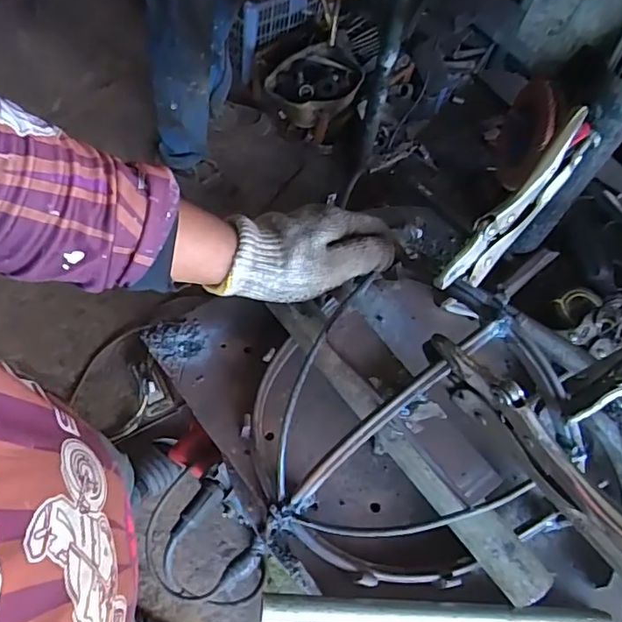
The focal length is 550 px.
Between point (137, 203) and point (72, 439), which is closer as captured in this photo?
point (72, 439)

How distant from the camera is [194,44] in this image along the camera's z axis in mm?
1195

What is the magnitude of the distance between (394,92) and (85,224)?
1.714 metres

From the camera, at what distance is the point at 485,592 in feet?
1.281

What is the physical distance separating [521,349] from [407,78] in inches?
65.57

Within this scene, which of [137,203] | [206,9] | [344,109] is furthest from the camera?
[344,109]

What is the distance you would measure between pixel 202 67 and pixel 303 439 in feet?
3.426

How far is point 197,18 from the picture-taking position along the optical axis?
115.0cm

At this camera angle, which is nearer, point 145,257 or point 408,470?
point 145,257

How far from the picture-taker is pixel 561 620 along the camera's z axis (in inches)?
15.15

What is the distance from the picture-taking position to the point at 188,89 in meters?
1.283

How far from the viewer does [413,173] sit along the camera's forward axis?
2.143 ft

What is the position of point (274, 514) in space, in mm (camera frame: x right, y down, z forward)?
(-26, 144, 384)

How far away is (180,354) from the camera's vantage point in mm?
454

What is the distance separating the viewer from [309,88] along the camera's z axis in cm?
165.5

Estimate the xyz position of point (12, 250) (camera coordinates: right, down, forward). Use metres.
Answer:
(-0.171, -0.034, 0.315)

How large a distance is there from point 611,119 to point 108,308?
4.024 ft

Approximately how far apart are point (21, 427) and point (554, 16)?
2.307 metres

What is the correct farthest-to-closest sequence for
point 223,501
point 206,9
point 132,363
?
point 132,363 → point 206,9 → point 223,501

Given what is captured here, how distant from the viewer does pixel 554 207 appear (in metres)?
0.523

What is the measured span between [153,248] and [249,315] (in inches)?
5.88

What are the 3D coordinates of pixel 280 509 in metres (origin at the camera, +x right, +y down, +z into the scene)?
(-0.021, 0.139, 0.383)

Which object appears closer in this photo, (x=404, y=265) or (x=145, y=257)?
(x=145, y=257)
